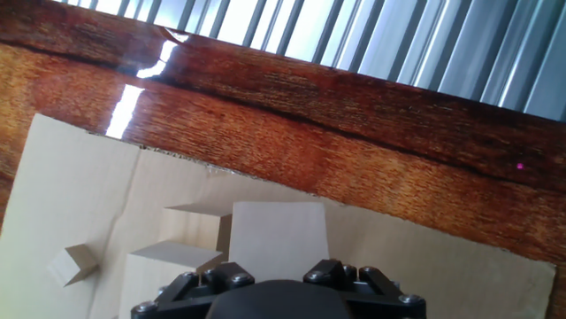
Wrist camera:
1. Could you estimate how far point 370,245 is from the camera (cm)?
About 39.5 cm
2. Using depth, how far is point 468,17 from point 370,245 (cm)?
About 24.2 cm
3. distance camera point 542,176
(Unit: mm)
About 371 mm
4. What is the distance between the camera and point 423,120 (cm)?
About 39.5 cm
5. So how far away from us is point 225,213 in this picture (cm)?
About 39.5 cm
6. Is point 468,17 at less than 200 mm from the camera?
No
